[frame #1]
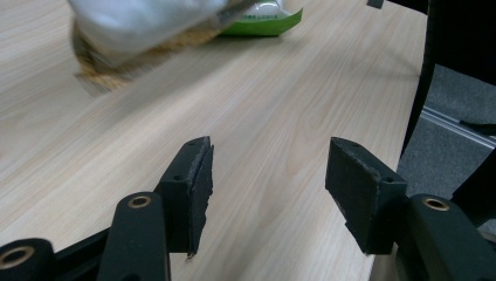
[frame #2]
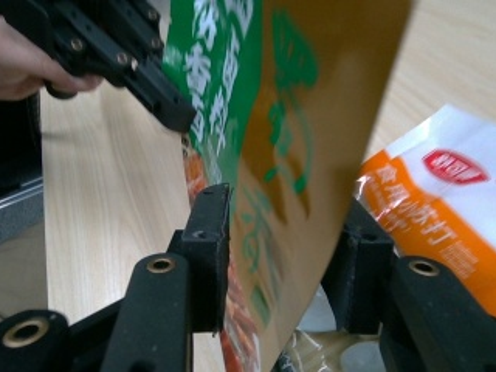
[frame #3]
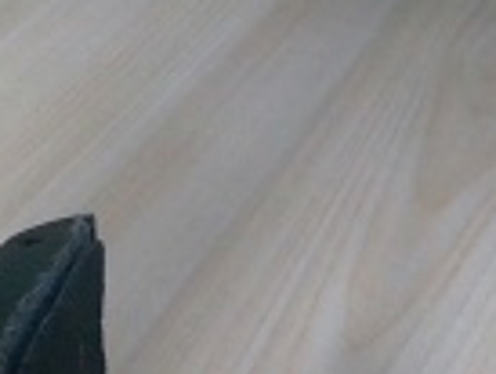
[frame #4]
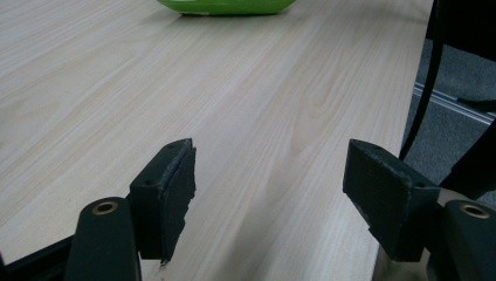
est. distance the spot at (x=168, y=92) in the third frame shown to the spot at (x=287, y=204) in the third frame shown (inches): 2
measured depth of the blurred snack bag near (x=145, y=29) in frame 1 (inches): 5
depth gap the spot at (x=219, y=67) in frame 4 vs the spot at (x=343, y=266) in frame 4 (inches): 3
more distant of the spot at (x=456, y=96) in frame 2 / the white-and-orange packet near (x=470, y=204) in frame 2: spot at (x=456, y=96) in frame 2
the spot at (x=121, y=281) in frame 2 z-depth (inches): 10
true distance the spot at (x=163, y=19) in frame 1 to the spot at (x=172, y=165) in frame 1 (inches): 4
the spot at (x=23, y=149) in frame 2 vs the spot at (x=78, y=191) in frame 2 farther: spot at (x=23, y=149) in frame 2
